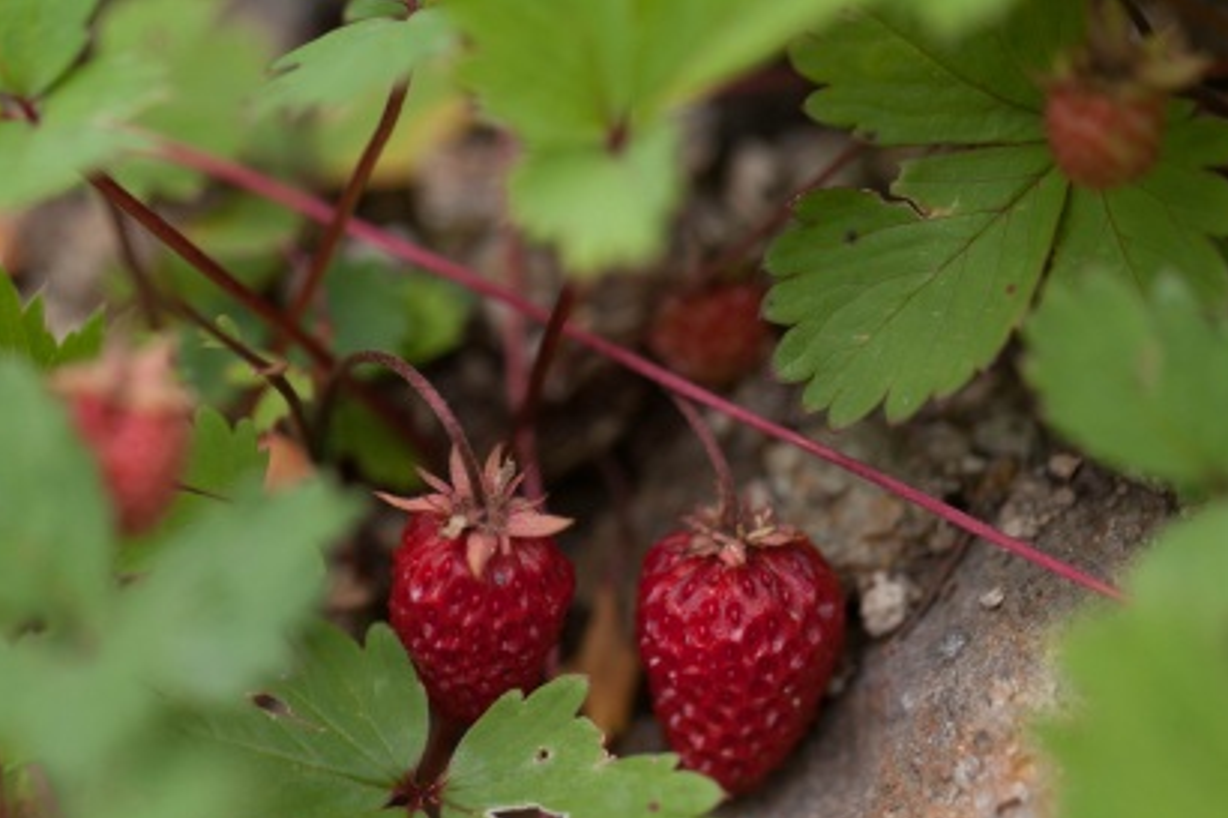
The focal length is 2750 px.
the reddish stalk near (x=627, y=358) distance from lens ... 187 mm
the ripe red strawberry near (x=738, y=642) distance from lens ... 172 mm
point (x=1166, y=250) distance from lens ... 170 mm
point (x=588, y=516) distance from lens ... 209 mm
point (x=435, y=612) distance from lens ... 174 mm
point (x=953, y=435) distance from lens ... 184 mm
